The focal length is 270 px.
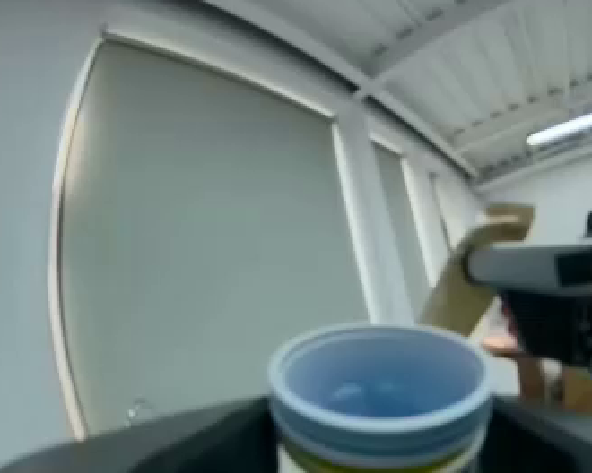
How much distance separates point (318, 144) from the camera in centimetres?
194.0

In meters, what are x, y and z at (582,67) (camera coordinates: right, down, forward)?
(2.706, -1.915, 1.534)

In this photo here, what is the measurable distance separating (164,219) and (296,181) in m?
0.820

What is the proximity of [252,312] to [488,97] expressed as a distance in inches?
120.17

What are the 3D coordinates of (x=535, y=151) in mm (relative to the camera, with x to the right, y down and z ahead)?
(3727, -1538, 3179)

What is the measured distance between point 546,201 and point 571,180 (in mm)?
563

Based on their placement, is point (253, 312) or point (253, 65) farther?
point (253, 65)

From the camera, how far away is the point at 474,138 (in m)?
2.816

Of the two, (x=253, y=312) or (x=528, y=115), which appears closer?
(x=253, y=312)

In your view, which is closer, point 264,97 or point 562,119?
point 264,97

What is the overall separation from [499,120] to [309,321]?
3225 millimetres

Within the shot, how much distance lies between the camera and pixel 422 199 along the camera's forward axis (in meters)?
2.596

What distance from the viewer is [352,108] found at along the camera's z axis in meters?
2.045

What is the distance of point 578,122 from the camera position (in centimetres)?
201.1

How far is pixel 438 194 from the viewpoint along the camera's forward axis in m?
2.932

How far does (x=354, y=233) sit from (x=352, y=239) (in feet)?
0.145

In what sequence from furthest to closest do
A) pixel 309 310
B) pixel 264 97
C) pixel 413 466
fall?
1. pixel 264 97
2. pixel 309 310
3. pixel 413 466

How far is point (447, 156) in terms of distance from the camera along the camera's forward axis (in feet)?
11.013

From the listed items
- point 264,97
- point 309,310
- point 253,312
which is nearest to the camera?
point 253,312

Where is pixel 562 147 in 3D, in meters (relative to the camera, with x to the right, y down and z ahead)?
(3.920, -1.545, 2.767)

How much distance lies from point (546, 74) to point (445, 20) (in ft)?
4.912

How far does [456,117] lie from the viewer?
8.651 ft

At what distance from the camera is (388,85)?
216.4 cm
